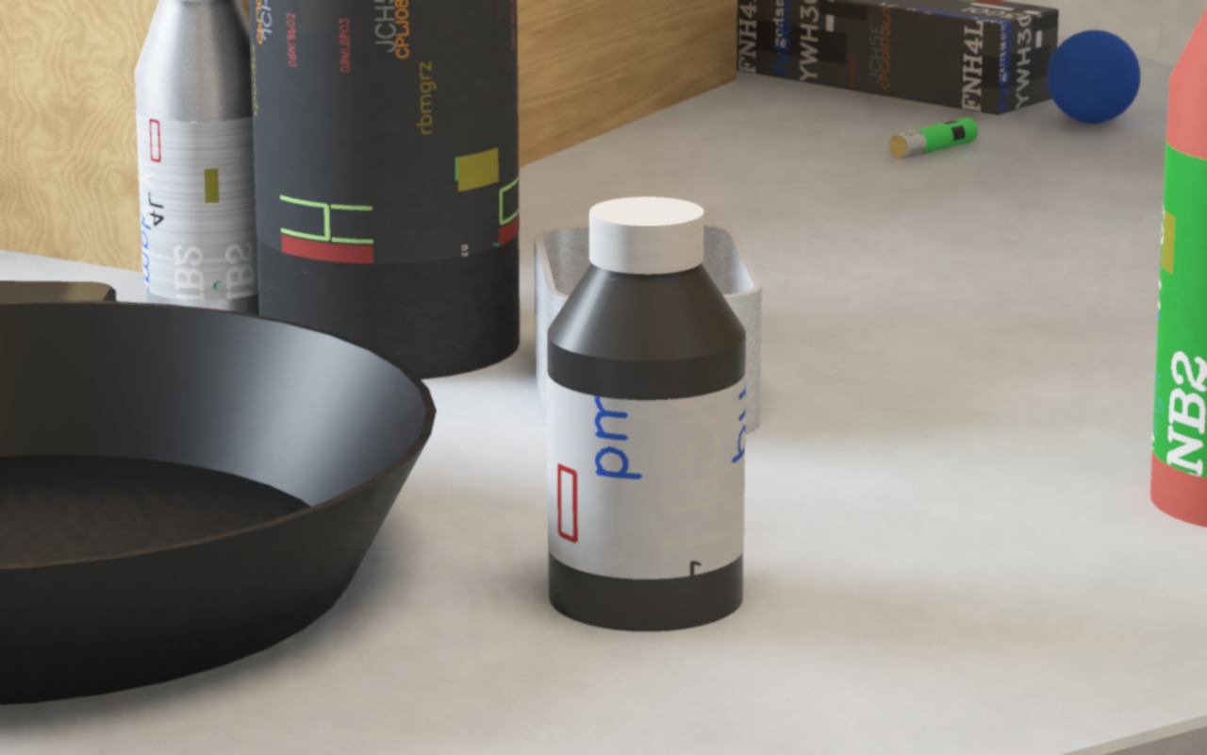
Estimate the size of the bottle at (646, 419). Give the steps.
Real span ≈ 11.5 cm
Edge pixels: (646, 197), (646, 631)
Span in pixels = 631 − 197 = 434 px
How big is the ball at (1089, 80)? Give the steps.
Real span ≈ 3.9 cm
Edge pixels: (1060, 109), (1126, 44)
Span in pixels = √((1126 − 1060)² + (109 − 44)²) = 93 px
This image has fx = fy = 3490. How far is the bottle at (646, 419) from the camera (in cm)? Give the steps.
Distance from the camera = focal length × real span ÷ span in pixels = 3490 × 11.5 ÷ 434 = 92.5 cm
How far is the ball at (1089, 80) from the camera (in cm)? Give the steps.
Distance from the camera = focal length × real span ÷ span in pixels = 3490 × 3.9 ÷ 93 = 146.4 cm
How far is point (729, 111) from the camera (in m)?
1.521
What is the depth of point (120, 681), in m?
0.886
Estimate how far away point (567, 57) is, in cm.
144.5
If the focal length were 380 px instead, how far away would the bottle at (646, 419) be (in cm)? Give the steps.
Distance from the camera = focal length × real span ÷ span in pixels = 380 × 11.5 ÷ 434 = 10.1 cm
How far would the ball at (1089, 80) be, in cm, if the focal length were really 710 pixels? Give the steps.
Distance from the camera = focal length × real span ÷ span in pixels = 710 × 3.9 ÷ 93 = 29.8 cm
